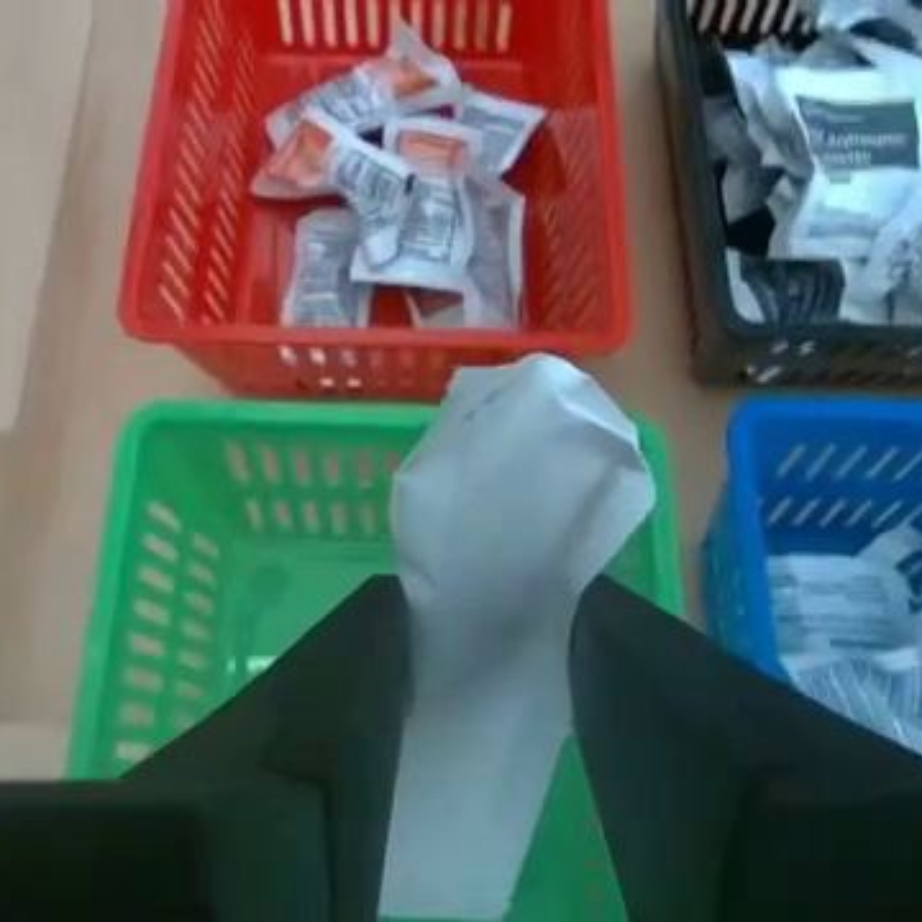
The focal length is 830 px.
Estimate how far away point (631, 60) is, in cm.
28.1
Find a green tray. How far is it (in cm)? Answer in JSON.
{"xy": [247, 536], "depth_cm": 21.6}
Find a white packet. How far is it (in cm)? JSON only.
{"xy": [503, 116], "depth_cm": 25.6}
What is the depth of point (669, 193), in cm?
26.2
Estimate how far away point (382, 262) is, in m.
0.23
